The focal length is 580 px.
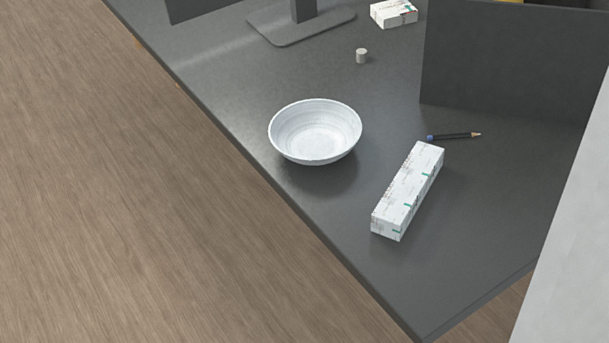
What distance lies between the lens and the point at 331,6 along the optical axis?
1.359 m

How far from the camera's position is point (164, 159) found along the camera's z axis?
202.4 cm

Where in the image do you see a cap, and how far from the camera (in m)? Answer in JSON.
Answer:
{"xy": [361, 55], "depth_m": 1.190}

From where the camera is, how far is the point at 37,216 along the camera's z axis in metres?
1.871

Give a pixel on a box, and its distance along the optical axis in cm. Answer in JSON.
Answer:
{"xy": [407, 190], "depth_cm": 89.0}

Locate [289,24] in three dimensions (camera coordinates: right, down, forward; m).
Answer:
(-0.033, -0.334, 1.315)

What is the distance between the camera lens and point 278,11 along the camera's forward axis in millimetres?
1360

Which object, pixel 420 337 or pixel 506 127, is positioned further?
pixel 506 127

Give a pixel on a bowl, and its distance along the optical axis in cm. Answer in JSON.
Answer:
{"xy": [315, 131], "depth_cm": 105.4}

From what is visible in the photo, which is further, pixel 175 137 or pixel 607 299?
pixel 175 137

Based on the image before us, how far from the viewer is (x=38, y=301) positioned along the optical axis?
1636 mm

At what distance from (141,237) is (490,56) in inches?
47.61

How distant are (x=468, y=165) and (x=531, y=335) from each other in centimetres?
48.3

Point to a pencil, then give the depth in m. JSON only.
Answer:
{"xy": [451, 136], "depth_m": 1.016}

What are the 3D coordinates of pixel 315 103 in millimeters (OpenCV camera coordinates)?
(20, -125, 1055)

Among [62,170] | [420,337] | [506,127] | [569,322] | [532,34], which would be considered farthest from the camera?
[62,170]

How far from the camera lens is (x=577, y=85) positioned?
971 mm

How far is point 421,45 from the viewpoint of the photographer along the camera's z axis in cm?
123.5

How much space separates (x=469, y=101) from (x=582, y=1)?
1.439 ft

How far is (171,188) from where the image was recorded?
6.298 feet

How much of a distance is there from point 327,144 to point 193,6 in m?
0.420
